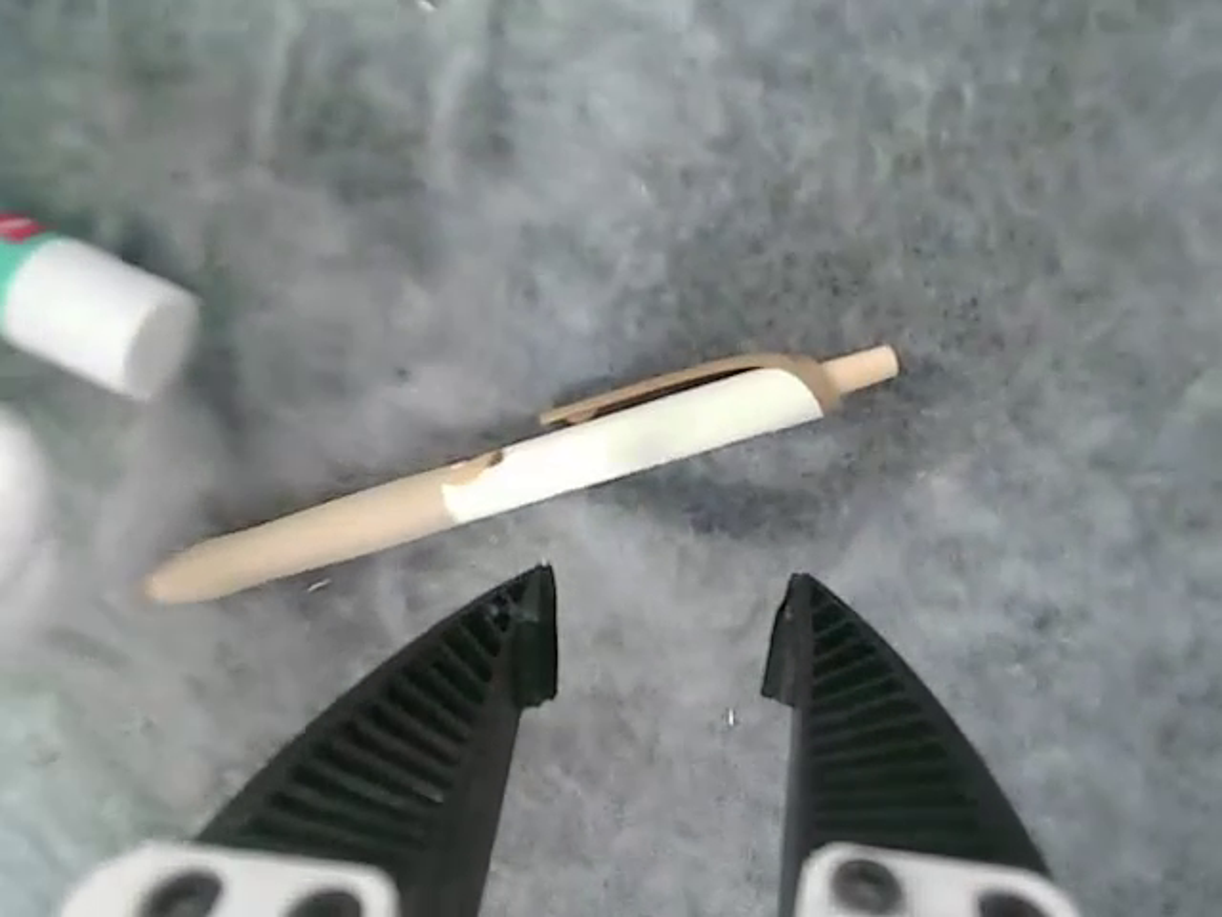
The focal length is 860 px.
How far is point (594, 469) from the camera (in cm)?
15.2
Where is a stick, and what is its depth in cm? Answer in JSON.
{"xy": [86, 316], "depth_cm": 14.7}
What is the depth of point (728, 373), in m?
0.15
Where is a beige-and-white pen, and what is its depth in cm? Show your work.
Position in the image: (537, 465)
Edge pixels: (150, 573), (895, 351)
Size in the image = sqrt((895 - 150)^2 + (573 - 351)^2) = 777 px
True size ≈ 15.1 cm
Distance from the camera = focal length * true size / size in the image = 860 * 15.1 / 777 = 16.7 cm
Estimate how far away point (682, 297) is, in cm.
14.8
